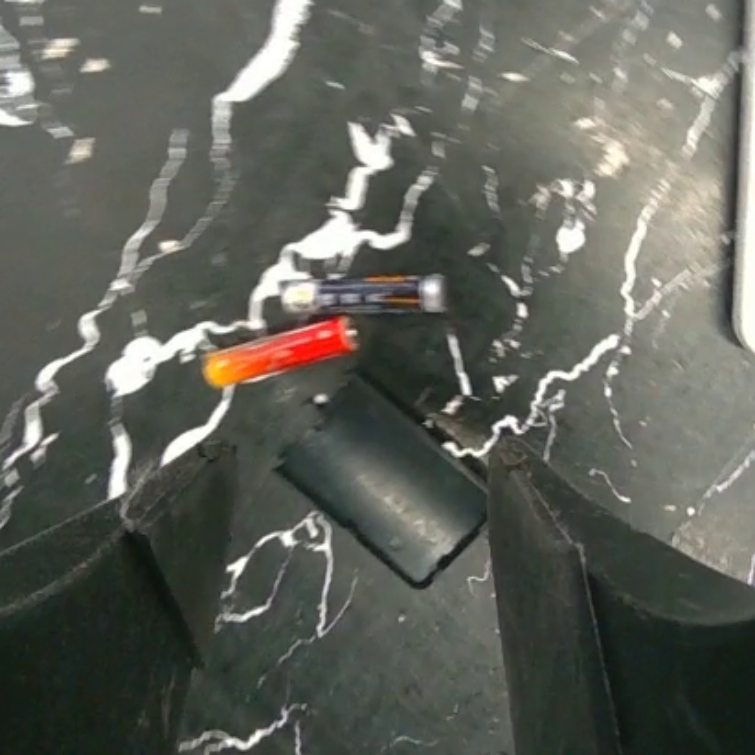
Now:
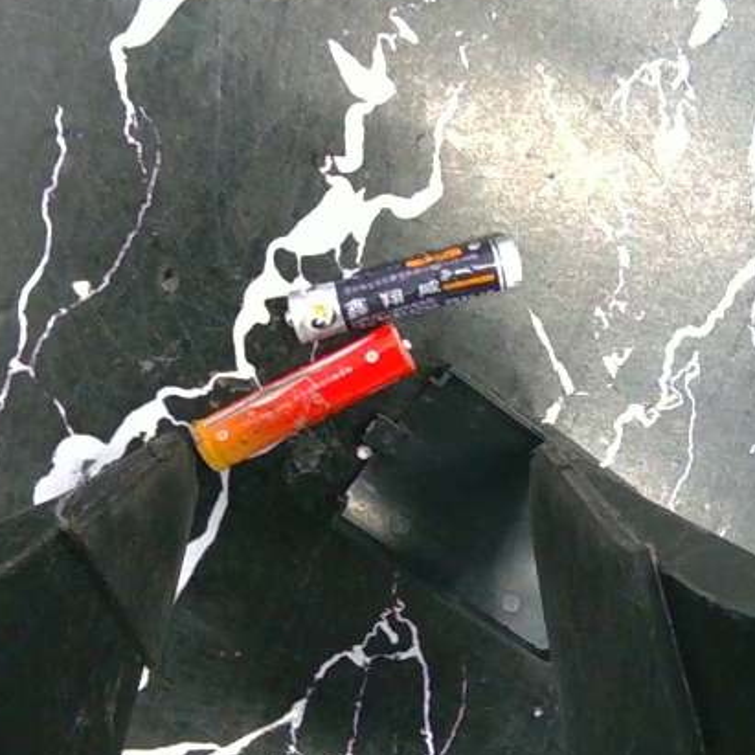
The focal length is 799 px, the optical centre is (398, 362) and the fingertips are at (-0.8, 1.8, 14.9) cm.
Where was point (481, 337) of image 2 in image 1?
[412, 341]
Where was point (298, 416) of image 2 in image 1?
[273, 362]
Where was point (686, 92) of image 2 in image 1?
[588, 206]
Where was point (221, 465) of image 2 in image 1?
[222, 381]
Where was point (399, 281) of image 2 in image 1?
[358, 289]
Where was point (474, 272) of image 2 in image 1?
[407, 295]
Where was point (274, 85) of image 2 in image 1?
[311, 143]
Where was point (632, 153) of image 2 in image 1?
[541, 239]
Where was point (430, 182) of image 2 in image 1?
[400, 229]
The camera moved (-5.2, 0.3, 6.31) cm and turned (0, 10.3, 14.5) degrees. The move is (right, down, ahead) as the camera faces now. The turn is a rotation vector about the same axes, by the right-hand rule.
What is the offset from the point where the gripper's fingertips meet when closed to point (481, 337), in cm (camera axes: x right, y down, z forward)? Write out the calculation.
Same point in image 1: (412, 341)
Lens distortion: small
Corrected for the turn = (412, 341) rotated by (0, -10.3, -14.5) degrees = (263, 356)
Shift in x = 263 - 481 = -218 px
Pixels from centre = 263 - 398 = -135 px
Depth = (focal length * move right - pixels from centre * move ahead) / shift = (799 * (-5.2) - (-135) * 6.31) / (-218) = (-4154.8 - (-851.85)) / (-218) = -3302.95 / (-218) = 15.2 cm
Right of the camera = (x - centre x) * depth / focal length = (481 - 398) * 15.2 / 799 = 1.6 cm
Down from the camera = (y - centre y) * depth / focal length = (337 - 362) * 15.2 / 799 = -0.5 cm
Offset = (right, down, depth) - fingertips = (1.6, -0.5, 15.2) - (-0.8, 1.8, 14.9) = (2.4, -2.3, 0.3) cm
Between the fingers? no
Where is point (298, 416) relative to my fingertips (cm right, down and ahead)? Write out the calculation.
Same point in image 1: (273, 362)
Lens distortion: small
Corrected for the turn = (273, 362) rotated by (0, -10.3, -14.5) degrees = (126, 413)
Shift in x = 126 - 298 = -172 px
Pixels from centre = 126 - 398 = -272 px
Depth = (focal length * move right - pixels from centre * move ahead) / shift = (799 * (-5.2) - (-272) * 6.31) / (-172) = (-4154.8 - (-1716.32)) / (-172) = -2438.48 / (-172) = 14.2 cm
Right of the camera = (x - centre x) * depth / focal length = (298 - 398) * 14.2 / 799 = -1.8 cm
Down from the camera = (y - centre y) * depth / focal length = (416 - 362) * 14.2 / 799 = 1.0 cm
Offset = (right, down, depth) - fingertips = (-1.8, 1.0, 14.2) - (-0.8, 1.8, 14.9) = (-1.0, -0.8, -0.7) cm
Between the fingers? maybe
